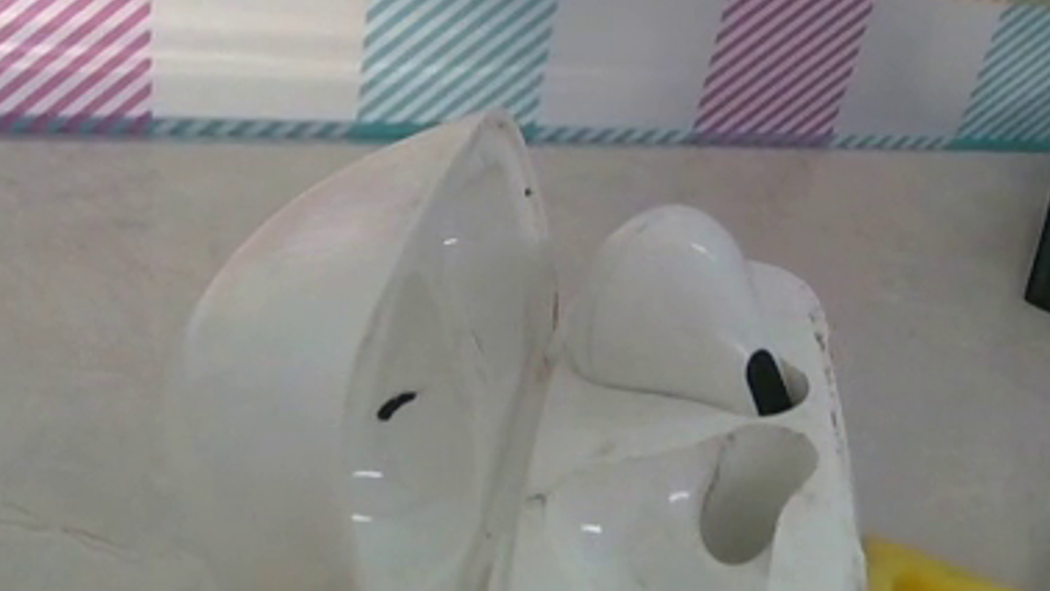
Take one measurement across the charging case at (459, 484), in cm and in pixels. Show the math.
Actual span: about 3.6 cm
Opposite edges: (179, 484), (848, 484)
Span in pixels = 848 - 179 = 669 px
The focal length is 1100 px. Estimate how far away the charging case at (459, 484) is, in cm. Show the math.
Distance = focal length * actual span / span in pixels = 1100 * 3.6 / 669 = 5.9 cm
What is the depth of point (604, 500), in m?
0.063
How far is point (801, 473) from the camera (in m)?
0.067
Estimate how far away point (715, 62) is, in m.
0.570
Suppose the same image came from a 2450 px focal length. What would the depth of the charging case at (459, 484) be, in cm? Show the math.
Distance = focal length * actual span / span in pixels = 2450 * 3.6 / 669 = 13.2 cm
